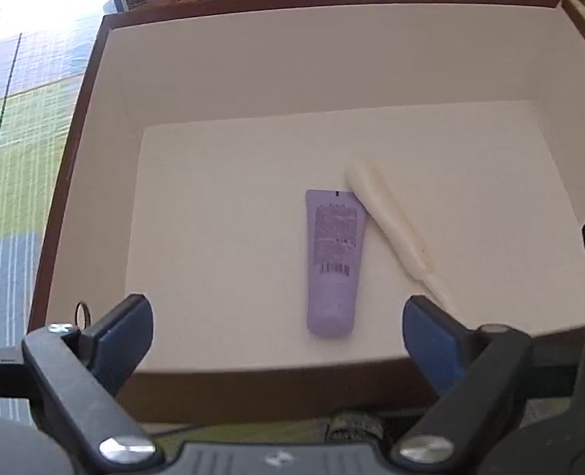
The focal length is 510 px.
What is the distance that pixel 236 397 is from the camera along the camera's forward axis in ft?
0.74

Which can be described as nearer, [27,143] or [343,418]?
[343,418]

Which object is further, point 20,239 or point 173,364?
point 20,239

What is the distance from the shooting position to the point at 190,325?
32.4cm

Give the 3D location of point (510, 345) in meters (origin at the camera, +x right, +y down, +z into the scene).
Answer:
(0.043, 0.022, 0.094)

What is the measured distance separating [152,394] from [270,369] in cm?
6.8

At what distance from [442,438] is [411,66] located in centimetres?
35.1

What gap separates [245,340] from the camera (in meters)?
0.32

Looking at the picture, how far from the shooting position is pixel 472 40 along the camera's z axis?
0.35 metres

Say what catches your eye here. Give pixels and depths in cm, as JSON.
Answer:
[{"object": "brown-rimmed box", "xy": [64, 181], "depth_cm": 24.6}, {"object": "purple tube", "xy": [335, 260], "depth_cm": 31.8}]

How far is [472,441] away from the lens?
2.59 inches

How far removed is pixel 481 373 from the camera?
0.08 meters

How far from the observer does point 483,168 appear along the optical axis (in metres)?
0.38

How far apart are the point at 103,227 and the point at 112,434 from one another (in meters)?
0.25

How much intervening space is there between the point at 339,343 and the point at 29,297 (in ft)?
0.72

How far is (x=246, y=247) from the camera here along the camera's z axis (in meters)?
0.35

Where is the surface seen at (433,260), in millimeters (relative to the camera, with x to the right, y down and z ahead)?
(95, 16, 337)
